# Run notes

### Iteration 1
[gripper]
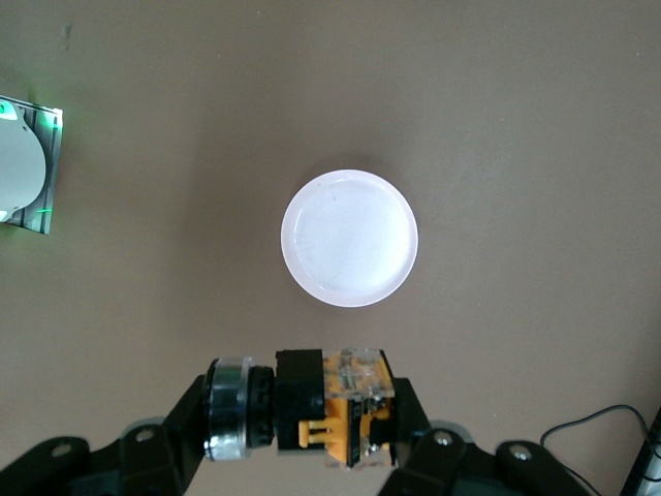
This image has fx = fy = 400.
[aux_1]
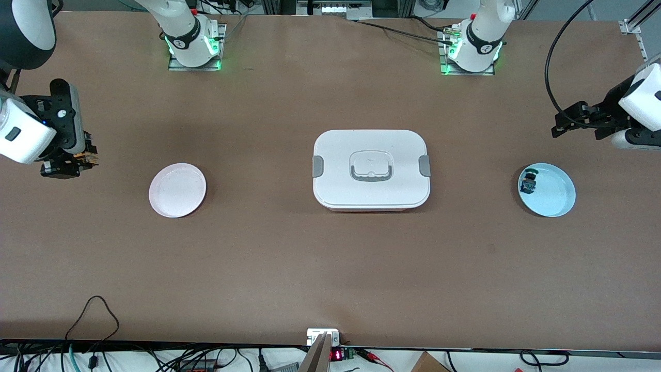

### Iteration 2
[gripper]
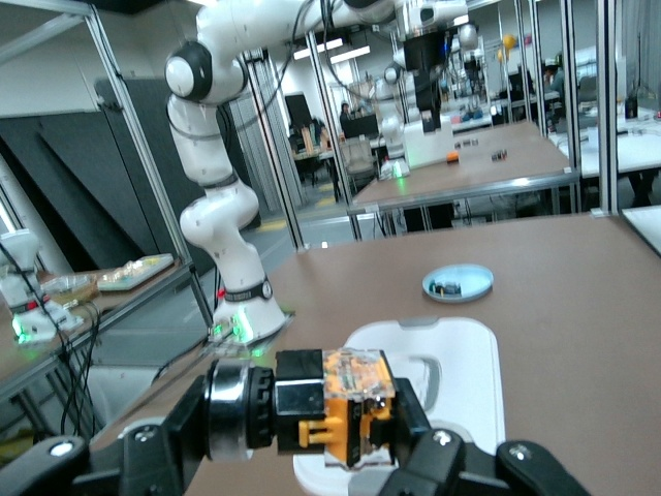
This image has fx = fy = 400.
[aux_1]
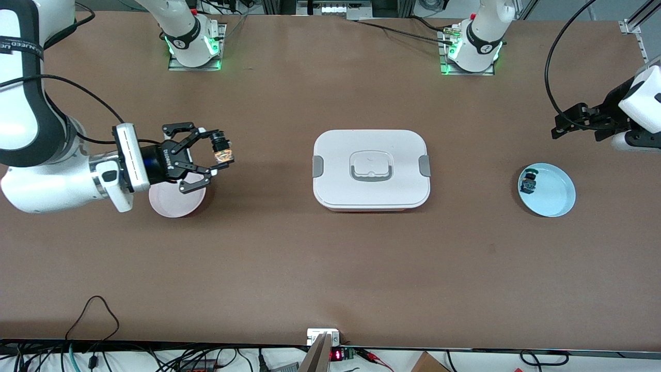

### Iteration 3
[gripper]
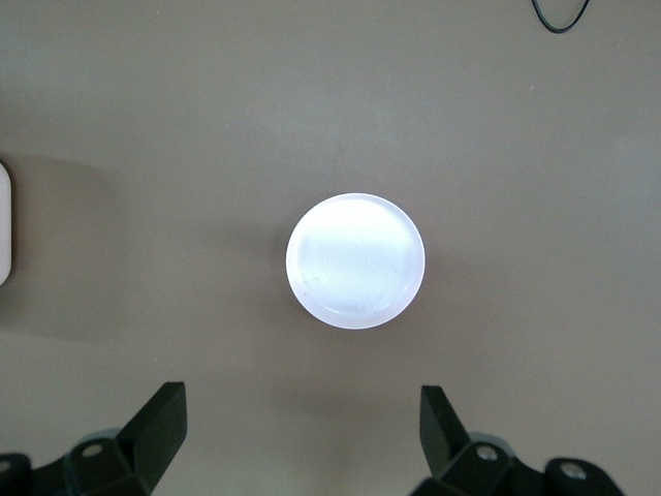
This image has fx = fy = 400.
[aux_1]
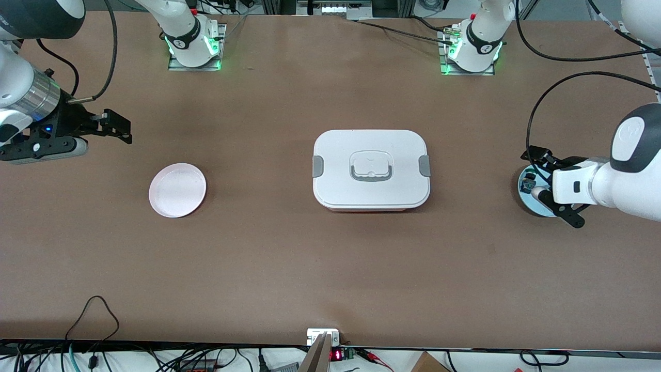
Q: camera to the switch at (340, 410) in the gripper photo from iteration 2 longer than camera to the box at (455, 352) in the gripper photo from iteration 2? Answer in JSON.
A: {"answer": false}
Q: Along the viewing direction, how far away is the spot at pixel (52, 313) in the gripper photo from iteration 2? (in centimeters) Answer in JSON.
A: {"answer_cm": 146.7}
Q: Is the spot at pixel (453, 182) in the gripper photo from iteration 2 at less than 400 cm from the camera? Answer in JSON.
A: {"answer": true}
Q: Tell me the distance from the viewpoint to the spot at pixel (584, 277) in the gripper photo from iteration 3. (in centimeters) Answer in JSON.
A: {"answer_cm": 55.1}
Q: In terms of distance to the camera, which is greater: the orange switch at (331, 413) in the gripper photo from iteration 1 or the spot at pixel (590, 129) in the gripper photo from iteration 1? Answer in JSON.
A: {"answer": "spot at pixel (590, 129) in the gripper photo from iteration 1"}
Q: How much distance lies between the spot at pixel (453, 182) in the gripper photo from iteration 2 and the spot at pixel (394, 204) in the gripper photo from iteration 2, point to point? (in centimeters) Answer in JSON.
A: {"answer_cm": 40.8}
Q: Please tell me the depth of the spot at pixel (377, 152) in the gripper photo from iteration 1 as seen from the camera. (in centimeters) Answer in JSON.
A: {"answer_cm": 53.3}
